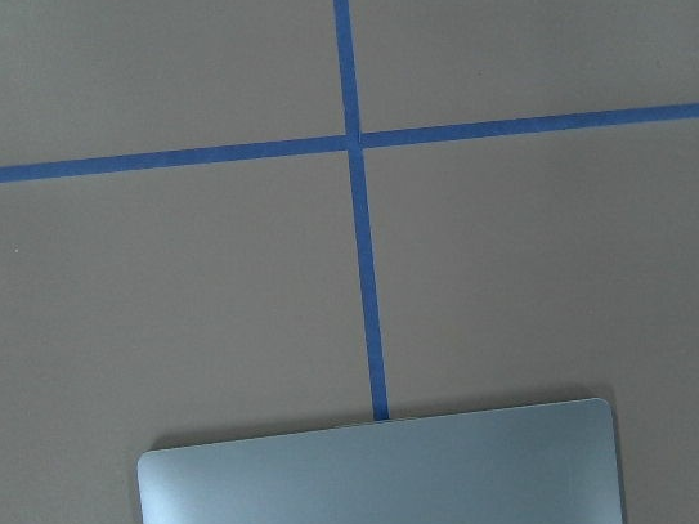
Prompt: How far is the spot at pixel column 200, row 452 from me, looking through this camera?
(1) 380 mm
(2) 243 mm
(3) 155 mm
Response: 1

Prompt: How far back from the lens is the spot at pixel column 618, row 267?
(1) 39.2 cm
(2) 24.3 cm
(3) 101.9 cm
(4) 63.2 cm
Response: 1

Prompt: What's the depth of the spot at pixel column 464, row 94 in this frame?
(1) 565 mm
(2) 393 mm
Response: 2

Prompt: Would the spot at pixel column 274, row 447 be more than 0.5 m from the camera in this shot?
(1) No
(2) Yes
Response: 1

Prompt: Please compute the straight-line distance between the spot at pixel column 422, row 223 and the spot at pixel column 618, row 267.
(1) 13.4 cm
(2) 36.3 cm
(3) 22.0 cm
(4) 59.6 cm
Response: 1

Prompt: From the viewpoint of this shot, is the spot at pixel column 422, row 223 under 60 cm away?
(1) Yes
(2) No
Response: 1

